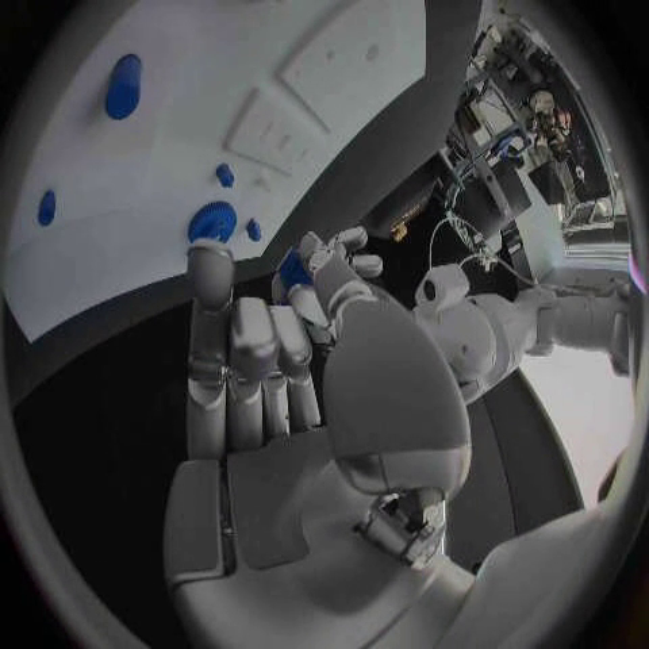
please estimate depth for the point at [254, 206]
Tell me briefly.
Estimated at 213 mm.

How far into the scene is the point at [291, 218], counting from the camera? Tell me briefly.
Depth: 314 mm.

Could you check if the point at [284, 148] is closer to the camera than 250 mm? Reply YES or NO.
YES

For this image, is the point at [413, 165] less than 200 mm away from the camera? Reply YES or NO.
NO

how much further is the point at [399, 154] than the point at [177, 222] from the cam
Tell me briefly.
It's 181 mm deeper.

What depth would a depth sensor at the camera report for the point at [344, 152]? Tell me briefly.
Maybe 227 mm.

